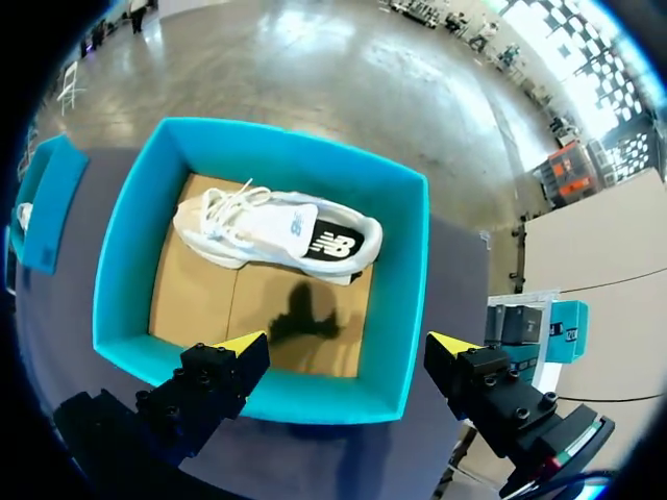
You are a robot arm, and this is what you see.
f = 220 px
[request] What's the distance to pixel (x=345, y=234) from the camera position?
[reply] 0.31 metres
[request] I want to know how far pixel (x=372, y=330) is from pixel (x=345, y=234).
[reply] 0.15 metres
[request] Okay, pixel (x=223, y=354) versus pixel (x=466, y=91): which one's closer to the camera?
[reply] Pixel (x=223, y=354)
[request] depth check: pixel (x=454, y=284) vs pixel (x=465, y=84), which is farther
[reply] Pixel (x=465, y=84)
